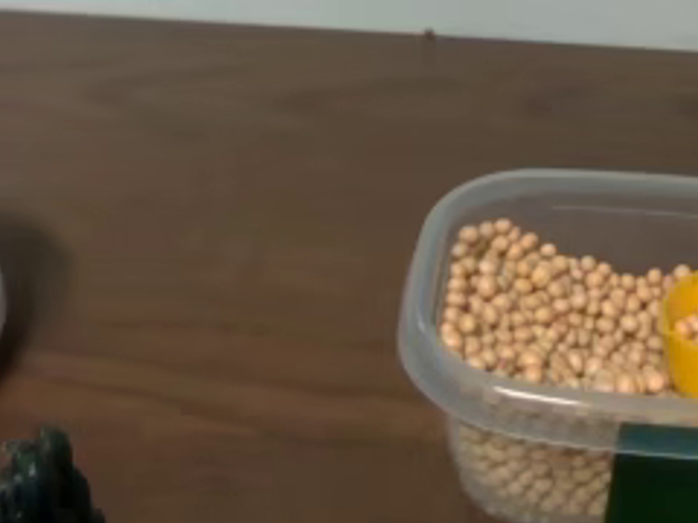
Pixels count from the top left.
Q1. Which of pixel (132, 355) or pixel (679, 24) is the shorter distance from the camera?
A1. pixel (132, 355)

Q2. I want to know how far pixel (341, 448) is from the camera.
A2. 12.9 inches

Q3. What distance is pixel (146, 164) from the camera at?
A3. 19.2 inches

